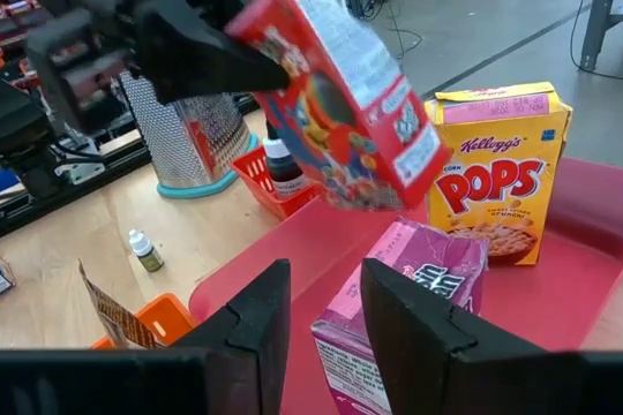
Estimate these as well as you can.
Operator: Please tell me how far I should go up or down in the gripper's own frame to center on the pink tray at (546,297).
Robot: Move the gripper 9.2 centimetres down.
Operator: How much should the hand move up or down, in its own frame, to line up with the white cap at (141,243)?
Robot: It's 10.4 centimetres down in the gripper's frame.
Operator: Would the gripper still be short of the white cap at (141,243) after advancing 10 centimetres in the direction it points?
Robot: Yes
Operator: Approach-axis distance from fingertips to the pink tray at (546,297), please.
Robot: 12.3 centimetres more.
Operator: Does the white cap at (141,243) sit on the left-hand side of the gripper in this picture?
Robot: Yes
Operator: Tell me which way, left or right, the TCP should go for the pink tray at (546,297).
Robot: Right.
